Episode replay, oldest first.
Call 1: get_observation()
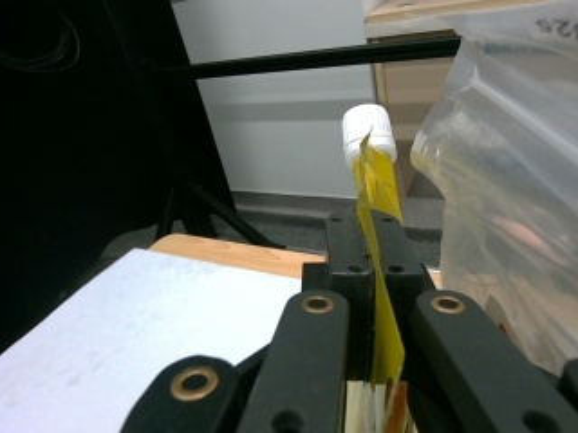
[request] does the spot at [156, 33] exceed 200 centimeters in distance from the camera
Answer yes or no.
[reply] No.
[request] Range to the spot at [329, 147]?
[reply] About 147.4 centimeters.
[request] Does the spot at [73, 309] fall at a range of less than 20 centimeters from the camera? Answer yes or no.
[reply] No.
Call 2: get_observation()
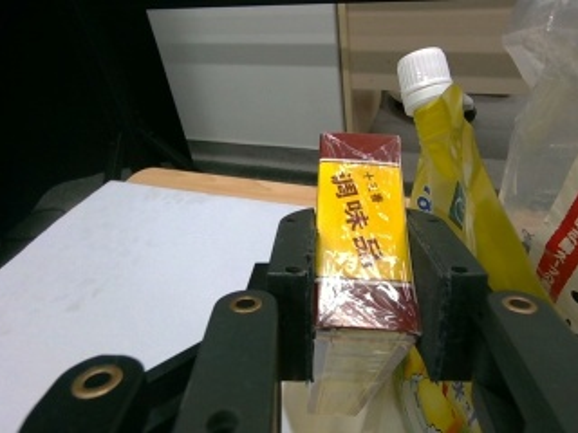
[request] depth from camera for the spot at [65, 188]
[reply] About 154.6 centimeters.
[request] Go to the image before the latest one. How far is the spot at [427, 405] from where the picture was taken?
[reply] About 6.6 centimeters.
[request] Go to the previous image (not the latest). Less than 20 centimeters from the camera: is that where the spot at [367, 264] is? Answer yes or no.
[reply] Yes.
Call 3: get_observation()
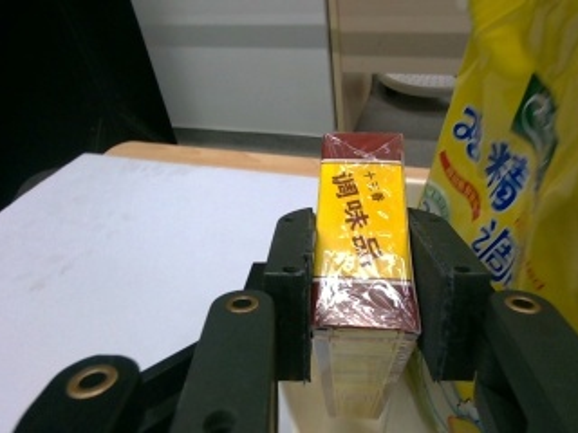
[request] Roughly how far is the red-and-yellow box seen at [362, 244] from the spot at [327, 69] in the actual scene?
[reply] About 134.5 centimeters.
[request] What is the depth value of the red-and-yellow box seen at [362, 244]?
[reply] About 9.3 centimeters.
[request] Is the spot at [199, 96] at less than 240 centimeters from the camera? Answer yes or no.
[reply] Yes.
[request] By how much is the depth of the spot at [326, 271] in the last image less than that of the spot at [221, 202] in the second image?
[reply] 37.1 centimeters.
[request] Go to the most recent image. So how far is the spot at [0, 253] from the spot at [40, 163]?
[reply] About 122.3 centimeters.
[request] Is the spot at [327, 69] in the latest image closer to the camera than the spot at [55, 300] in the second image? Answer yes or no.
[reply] No.
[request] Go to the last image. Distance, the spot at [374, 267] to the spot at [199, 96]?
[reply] About 159.3 centimeters.
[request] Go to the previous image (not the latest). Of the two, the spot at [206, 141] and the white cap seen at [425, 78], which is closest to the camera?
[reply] The white cap seen at [425, 78].
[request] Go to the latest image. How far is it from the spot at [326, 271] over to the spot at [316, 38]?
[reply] About 133.0 centimeters.
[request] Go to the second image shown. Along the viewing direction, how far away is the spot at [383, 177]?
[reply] About 11.3 centimeters.
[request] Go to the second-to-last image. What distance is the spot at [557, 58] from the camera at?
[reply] About 13.1 centimeters.
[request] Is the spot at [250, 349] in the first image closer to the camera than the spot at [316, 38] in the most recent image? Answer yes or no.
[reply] Yes.
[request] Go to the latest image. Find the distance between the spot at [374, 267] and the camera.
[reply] About 8.8 centimeters.
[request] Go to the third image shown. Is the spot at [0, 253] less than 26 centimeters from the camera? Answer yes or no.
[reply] No.
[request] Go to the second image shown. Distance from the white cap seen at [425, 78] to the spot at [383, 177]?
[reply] About 5.5 centimeters.
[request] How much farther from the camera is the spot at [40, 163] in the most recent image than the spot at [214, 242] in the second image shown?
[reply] 100.9 centimeters.
